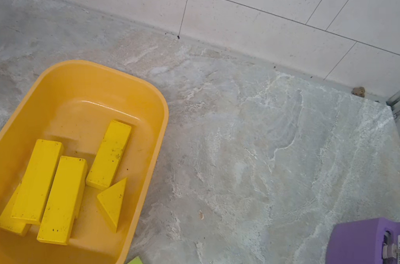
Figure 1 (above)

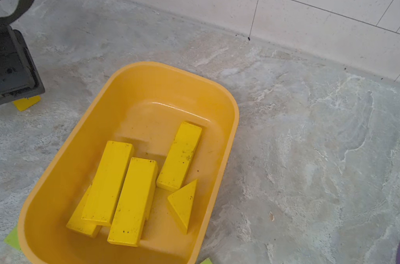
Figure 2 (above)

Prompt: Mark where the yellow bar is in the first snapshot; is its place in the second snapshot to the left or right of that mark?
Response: right

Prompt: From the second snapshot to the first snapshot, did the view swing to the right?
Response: yes

